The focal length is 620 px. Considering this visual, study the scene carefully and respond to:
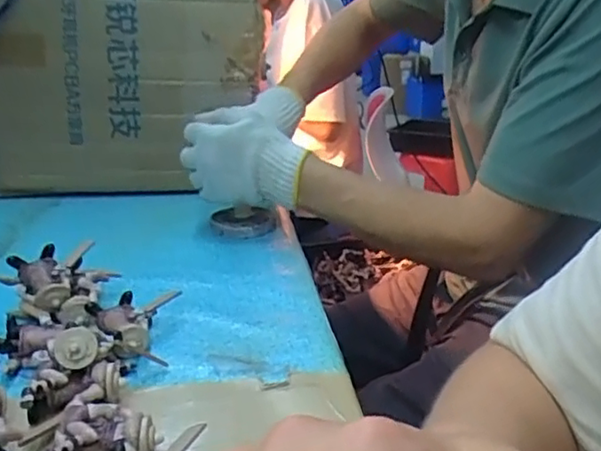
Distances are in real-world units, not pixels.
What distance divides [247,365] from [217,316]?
87 millimetres

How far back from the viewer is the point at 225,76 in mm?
867

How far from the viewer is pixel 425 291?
0.88 meters

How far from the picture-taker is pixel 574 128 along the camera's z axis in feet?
1.66

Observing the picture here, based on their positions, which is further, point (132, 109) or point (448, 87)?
point (132, 109)

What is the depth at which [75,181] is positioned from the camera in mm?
877

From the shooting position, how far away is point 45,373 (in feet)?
1.35

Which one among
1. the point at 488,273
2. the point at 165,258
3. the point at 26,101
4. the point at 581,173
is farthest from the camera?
the point at 26,101

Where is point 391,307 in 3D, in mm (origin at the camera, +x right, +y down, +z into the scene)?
(134, 121, 911)

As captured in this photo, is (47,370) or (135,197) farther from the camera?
(135,197)

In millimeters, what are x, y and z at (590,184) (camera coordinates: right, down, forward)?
(256, -36, 540)

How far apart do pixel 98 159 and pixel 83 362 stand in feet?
1.59

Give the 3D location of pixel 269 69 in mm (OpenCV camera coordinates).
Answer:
(-71, -356, 1427)

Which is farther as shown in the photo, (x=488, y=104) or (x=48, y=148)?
(x=48, y=148)

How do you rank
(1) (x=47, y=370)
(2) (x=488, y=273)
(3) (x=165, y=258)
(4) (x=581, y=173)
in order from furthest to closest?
1. (3) (x=165, y=258)
2. (2) (x=488, y=273)
3. (4) (x=581, y=173)
4. (1) (x=47, y=370)

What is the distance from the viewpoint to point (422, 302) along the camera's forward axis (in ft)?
2.90

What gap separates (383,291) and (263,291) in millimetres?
368

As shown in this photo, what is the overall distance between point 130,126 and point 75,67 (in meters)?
0.10

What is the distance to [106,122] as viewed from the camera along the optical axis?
0.85 m

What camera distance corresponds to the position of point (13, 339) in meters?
0.49

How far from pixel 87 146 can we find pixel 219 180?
0.775 ft

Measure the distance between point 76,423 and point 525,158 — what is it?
396 mm

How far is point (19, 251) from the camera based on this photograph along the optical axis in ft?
2.28
